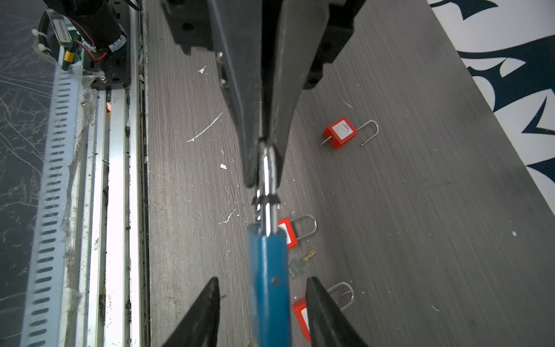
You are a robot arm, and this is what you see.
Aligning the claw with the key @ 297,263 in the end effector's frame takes 5.1 centimetres right and 15.1 centimetres down.
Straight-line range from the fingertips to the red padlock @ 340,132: 30.5 centimetres.
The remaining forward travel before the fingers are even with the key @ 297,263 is 13.9 centimetres.
